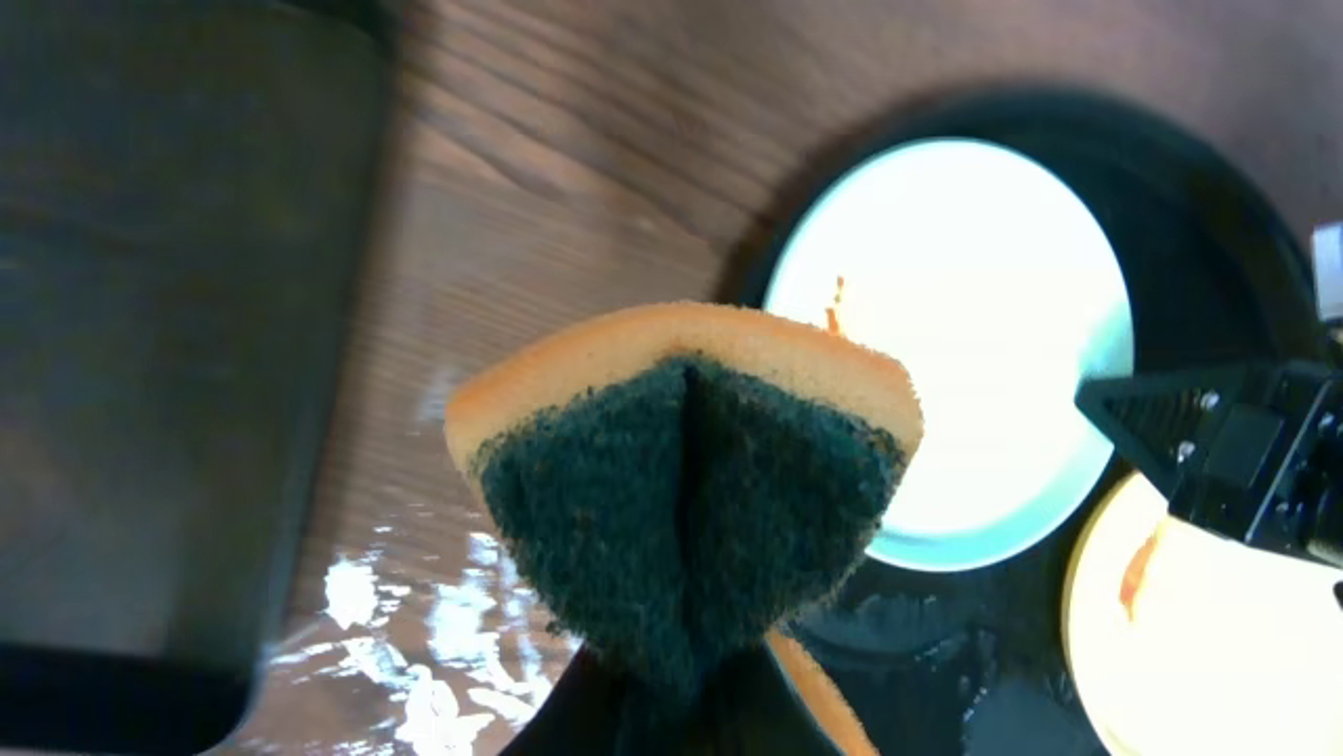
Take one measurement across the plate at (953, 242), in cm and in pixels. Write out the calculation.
Physical size ~ 19.4 cm
Edge pixels: (884, 151), (1046, 532)
Size in pixels = sqrt((1046 - 884)**2 + (532 - 151)**2) = 414 px
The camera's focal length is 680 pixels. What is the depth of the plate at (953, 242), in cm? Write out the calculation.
Depth = focal length * physical size / size in pixels = 680 * 19.4 / 414 = 31.9 cm
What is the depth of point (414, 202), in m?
0.267
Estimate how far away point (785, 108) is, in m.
0.300
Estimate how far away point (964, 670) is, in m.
0.327
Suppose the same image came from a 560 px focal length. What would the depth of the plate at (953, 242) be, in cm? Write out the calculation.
Depth = focal length * physical size / size in pixels = 560 * 19.4 / 414 = 26.2 cm
